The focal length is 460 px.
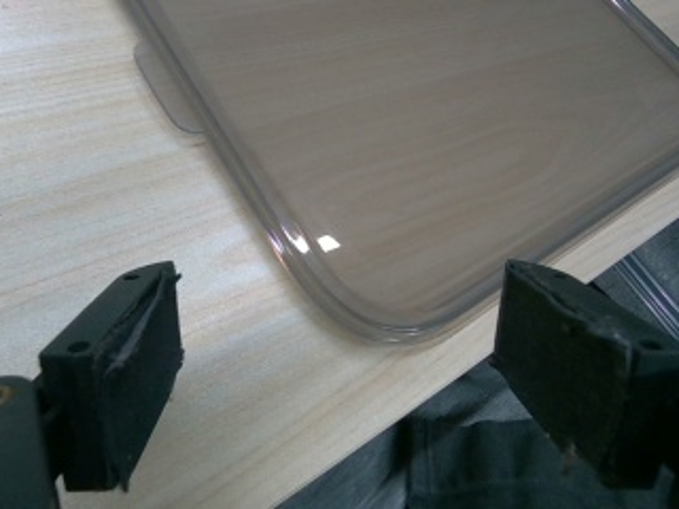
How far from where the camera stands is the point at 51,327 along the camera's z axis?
0.371 ft

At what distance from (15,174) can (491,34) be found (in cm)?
23.8

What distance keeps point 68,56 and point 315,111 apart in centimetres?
9.0

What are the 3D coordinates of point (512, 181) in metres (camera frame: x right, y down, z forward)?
(0.074, -0.032, 0.206)

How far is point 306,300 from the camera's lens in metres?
0.144

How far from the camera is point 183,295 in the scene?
130 millimetres

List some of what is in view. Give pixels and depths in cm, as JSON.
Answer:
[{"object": "lid", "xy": [363, 319], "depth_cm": 14.9}]

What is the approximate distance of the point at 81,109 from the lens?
14.4cm

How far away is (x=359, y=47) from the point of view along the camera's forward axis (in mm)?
209

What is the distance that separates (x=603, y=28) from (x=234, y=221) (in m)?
0.294

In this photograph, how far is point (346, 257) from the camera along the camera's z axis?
15.6cm

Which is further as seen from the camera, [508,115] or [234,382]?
[508,115]

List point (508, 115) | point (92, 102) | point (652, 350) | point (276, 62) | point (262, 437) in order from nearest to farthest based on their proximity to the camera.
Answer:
point (652, 350) → point (262, 437) → point (92, 102) → point (276, 62) → point (508, 115)

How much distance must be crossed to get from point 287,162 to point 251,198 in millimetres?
22

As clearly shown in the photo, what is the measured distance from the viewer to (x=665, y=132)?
0.275 m

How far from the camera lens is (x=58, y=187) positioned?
13.0 centimetres

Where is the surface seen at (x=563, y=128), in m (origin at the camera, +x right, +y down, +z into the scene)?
(0.112, -0.063, 0.240)

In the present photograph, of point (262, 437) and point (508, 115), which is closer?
point (262, 437)
